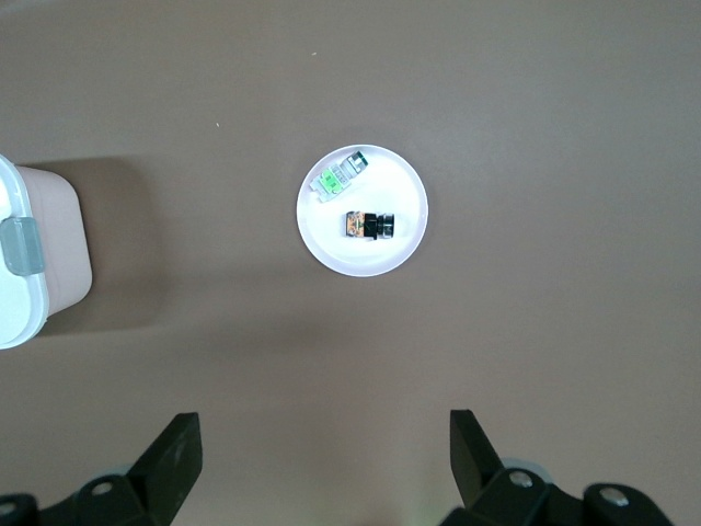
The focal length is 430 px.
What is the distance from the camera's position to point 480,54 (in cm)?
57.7

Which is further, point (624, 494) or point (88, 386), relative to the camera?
point (88, 386)

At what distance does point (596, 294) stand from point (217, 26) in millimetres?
663

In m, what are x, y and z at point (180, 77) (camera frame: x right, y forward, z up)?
(-0.243, 0.592, 0.264)

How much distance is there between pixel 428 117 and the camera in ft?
1.942

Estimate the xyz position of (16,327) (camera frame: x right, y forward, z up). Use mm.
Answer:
(-392, 490, -73)

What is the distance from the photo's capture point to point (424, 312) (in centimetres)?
63.2

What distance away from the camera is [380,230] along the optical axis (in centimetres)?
60.0

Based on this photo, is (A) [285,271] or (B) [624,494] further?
(A) [285,271]

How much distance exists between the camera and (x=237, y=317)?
0.641 m

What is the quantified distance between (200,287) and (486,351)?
0.441 m

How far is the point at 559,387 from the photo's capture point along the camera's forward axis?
0.644 m

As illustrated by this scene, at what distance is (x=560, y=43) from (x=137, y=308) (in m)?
0.718

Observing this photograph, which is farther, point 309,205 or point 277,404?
point 277,404

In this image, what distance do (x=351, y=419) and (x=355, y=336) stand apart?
0.134 metres

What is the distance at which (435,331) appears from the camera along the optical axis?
25.05 inches

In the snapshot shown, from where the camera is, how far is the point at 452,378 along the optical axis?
0.646 meters

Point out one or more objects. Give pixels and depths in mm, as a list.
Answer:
- orange switch (371, 227): 600 mm
- white box (24, 296): 484 mm
- pink plate (374, 259): 620 mm
